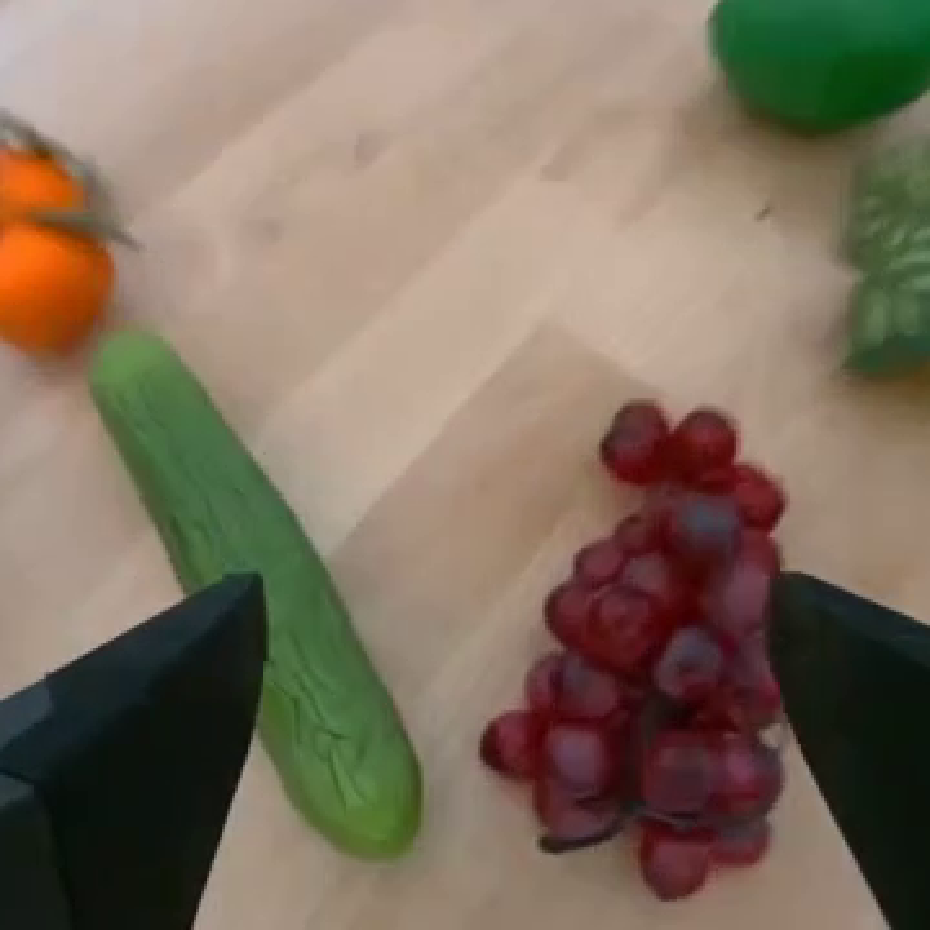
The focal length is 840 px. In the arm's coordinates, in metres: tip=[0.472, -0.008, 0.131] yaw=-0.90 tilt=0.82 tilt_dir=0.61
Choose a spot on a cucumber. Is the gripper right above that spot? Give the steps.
Cucumber: pixel (329, 722)
Going straight down, the gripper lands at: (441, 760)
Gap right in the image ≈ -0.029 m
Gap up in the image ≈ 0.004 m
Image right, in the arm's axes = (cos(yaw), sin(yaw)) = (cos(-0.90), sin(-0.90)) = (0.622, -0.783)
Image up, in the arm's axes = (-sin(yaw), cos(yaw)) = (0.783, 0.622)
Move = gap right × image right + gap up × image up = -0.029 × (0.622, -0.783) + 0.004 × (0.783, 0.622) = (-0.015, 0.025) m
Goal = tip + move = (0.472, -0.008) + (-0.015, 0.025) = (0.457, 0.017) m
Length of the move = √((-0.015)² + 0.025²) = 0.029 m
Lined up (within 0.02 m)? 0.029 ≥ 0.02, so no
